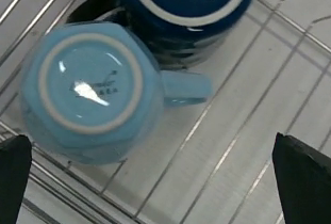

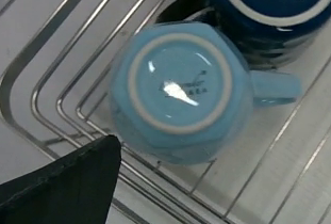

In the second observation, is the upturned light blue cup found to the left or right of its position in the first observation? Right
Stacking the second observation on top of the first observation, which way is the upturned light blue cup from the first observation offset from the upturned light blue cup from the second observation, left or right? Left
